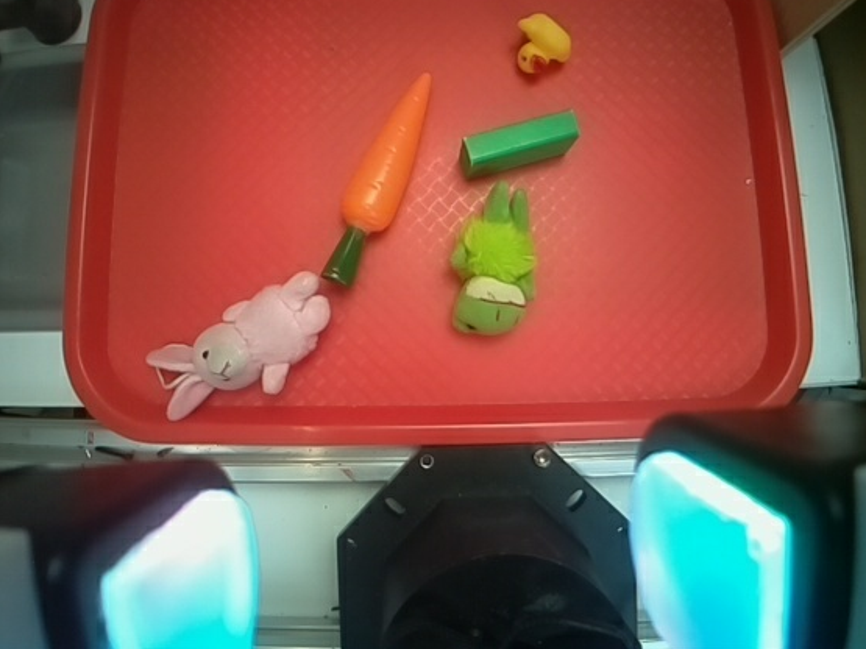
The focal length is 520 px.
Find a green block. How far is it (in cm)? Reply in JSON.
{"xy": [518, 142], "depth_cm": 28.5}
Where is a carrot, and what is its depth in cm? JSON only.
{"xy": [389, 172], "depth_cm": 28.5}
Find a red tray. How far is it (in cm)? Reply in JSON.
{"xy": [659, 354], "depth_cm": 29.9}
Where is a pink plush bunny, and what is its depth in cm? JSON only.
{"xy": [245, 348], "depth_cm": 26.7}
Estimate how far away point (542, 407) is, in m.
0.289
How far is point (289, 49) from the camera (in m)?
0.310
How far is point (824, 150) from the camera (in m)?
0.320
